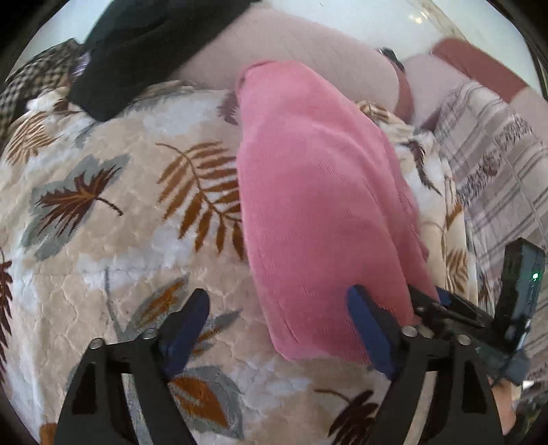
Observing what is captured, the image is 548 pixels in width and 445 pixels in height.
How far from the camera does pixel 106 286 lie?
13.6 cm

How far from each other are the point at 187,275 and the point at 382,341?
0.155 meters

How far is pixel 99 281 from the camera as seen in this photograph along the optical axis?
13.5 cm

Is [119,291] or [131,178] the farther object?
[131,178]

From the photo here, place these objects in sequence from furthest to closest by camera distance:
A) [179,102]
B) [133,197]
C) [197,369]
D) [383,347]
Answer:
1. [179,102]
2. [133,197]
3. [197,369]
4. [383,347]

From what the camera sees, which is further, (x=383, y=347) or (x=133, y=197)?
(x=133, y=197)

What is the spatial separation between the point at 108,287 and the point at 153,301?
0.045 metres

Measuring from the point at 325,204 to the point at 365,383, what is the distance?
0.173 metres

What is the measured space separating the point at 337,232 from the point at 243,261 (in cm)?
10.2

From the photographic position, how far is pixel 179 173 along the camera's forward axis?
0.220 metres

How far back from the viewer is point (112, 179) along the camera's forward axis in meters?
0.187

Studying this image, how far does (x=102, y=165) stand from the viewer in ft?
0.624

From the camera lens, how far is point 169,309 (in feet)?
0.488

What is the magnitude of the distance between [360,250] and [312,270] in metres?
0.030

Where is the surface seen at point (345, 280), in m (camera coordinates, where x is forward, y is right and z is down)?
(0.112, 0.041, 0.031)

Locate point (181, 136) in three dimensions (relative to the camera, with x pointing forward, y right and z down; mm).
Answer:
(250, -124, -120)

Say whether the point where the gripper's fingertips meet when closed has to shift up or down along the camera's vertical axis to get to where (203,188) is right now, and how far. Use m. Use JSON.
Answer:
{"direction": "up", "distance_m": 0.076}

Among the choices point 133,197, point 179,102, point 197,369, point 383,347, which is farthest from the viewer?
point 179,102

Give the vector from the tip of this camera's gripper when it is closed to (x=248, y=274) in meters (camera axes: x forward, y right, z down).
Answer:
(0.056, -0.022, 0.009)

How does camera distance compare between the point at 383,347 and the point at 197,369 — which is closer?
the point at 383,347

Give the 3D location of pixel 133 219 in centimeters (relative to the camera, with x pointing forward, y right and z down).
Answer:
(17.5, -13.6, -0.6)

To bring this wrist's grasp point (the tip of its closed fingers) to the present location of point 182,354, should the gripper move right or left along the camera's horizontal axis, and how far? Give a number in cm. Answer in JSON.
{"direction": "left", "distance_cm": 3.4}

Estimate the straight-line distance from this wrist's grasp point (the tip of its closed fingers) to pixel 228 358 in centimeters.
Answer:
8.0

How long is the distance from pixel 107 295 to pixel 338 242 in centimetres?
18.6

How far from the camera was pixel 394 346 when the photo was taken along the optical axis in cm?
6.0

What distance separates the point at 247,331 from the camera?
0.160 m

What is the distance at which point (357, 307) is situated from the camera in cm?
9.3
